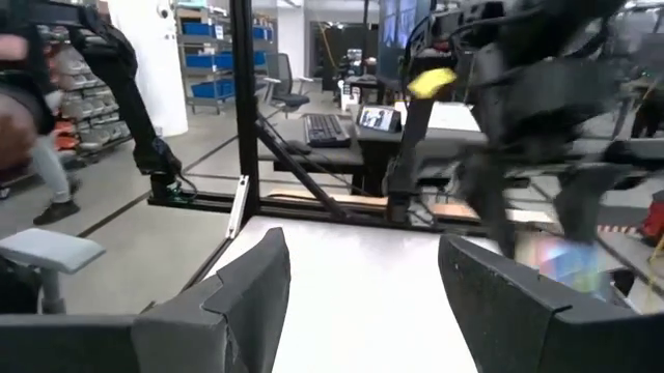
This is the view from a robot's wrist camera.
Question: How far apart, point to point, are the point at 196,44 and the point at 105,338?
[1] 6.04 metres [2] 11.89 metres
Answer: 1

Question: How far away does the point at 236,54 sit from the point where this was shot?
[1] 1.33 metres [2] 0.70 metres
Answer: 2

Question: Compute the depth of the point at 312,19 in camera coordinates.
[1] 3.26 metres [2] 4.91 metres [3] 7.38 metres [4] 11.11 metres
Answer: 2

